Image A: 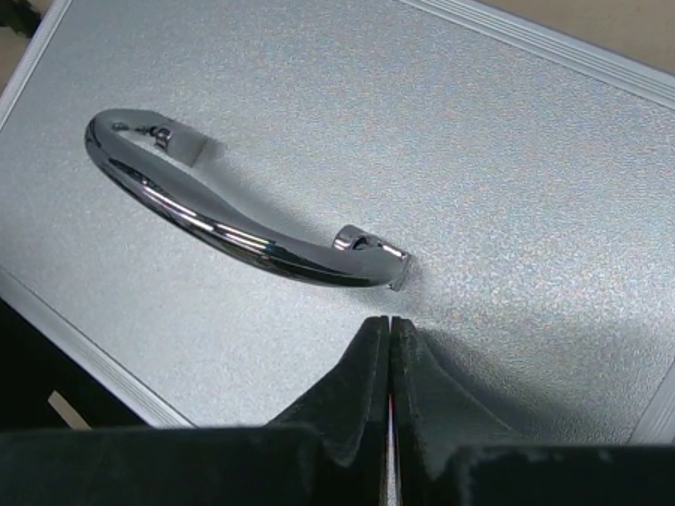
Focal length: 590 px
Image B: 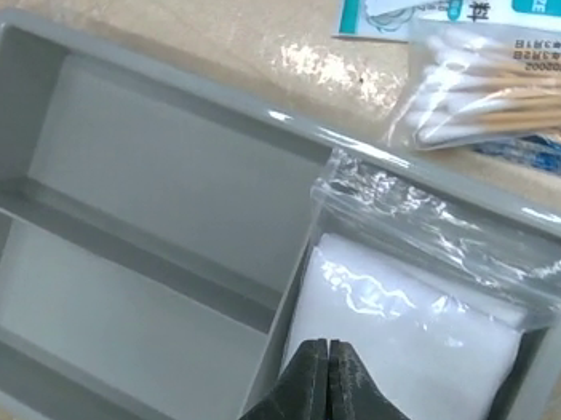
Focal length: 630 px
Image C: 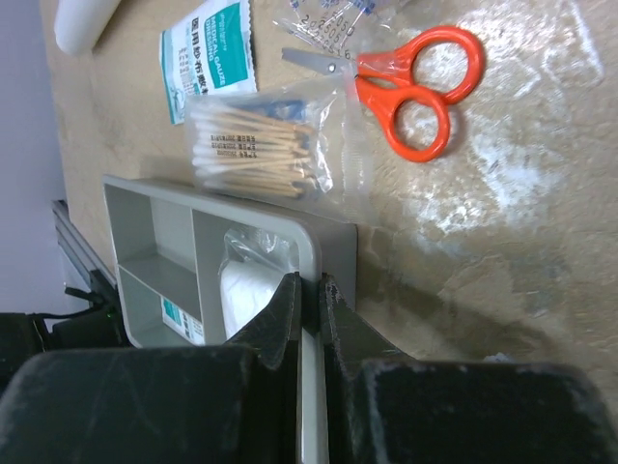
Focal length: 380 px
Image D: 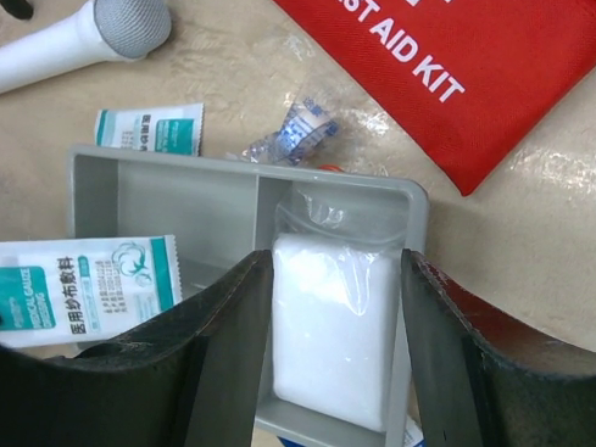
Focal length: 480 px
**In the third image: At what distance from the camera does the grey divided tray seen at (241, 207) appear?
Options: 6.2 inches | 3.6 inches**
6.2 inches

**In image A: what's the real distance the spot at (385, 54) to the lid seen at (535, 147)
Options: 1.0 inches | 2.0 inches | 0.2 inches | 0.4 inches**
2.0 inches

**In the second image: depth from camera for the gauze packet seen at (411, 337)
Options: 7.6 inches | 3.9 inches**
7.6 inches

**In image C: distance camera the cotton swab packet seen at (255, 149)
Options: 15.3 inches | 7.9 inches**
7.9 inches

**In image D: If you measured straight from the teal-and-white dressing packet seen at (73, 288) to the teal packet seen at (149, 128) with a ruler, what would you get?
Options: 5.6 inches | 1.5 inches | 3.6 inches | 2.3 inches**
5.6 inches

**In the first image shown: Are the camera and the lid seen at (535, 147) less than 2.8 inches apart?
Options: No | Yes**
No

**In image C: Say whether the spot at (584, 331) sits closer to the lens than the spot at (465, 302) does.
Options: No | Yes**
Yes

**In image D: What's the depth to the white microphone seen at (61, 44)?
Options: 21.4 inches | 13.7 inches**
13.7 inches

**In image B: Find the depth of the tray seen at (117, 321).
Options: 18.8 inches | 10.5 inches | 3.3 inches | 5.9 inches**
10.5 inches

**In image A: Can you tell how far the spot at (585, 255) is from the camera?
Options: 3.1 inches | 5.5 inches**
5.5 inches

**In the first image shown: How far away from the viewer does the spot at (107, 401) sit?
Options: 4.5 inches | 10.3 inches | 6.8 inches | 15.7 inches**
10.3 inches

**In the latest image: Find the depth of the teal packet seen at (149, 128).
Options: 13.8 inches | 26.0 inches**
13.8 inches

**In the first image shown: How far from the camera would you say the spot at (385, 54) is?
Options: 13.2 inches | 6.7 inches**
6.7 inches

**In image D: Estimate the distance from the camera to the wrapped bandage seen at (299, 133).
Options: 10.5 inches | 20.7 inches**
10.5 inches

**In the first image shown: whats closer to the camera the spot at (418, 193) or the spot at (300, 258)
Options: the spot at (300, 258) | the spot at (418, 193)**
the spot at (300, 258)

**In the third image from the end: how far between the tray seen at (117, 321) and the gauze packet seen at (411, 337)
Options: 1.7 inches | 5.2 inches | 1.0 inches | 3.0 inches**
5.2 inches

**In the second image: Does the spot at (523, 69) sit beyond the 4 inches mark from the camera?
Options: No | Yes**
Yes

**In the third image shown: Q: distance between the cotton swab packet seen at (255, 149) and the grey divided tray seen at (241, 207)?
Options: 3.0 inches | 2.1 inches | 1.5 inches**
2.1 inches

